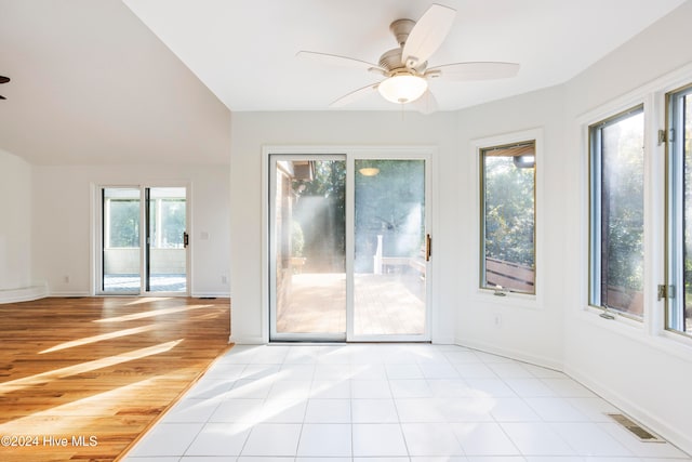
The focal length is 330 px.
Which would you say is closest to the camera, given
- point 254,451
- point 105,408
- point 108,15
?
point 254,451

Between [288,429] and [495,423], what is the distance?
1332 millimetres

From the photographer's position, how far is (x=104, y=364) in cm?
303

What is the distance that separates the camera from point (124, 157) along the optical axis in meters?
5.70

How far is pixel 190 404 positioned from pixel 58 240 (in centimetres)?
561

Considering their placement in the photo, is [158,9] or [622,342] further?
[622,342]

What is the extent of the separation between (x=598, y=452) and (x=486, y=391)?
759mm

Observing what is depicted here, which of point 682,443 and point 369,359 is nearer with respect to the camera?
point 682,443

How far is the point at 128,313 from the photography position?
15.8ft

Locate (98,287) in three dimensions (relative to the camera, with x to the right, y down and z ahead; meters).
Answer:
(-4.56, 1.04, 6.02)

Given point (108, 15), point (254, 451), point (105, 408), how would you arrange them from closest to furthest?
point (254, 451) → point (105, 408) → point (108, 15)

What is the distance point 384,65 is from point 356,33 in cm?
35

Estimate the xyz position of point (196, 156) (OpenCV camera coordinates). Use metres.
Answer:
(-2.58, -1.29, 5.61)

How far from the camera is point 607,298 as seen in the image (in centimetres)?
255

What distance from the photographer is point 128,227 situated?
615 centimetres

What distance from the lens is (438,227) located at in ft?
11.5

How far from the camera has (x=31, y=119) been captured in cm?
466

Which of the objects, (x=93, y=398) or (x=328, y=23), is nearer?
(x=328, y=23)

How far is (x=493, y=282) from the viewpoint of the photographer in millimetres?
3336

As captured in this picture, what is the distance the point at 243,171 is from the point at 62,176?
4748 mm

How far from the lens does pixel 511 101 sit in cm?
313

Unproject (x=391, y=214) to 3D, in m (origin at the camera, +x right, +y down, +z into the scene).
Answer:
(0.50, -0.18, 3.57)

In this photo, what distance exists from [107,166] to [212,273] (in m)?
2.78
